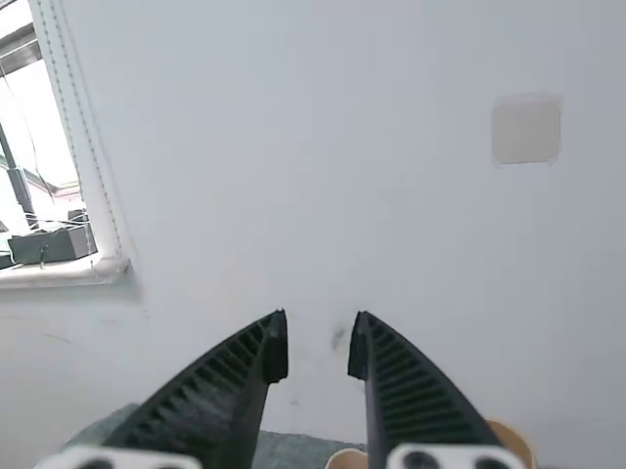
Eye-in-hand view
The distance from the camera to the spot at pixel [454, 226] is 0.460 meters.
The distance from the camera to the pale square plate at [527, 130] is 0.412 meters.
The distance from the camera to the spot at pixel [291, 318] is 0.576 meters.
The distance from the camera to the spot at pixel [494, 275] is 0.459 meters.
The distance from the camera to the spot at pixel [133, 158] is 0.593 meters.
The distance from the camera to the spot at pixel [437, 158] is 0.447 meters.
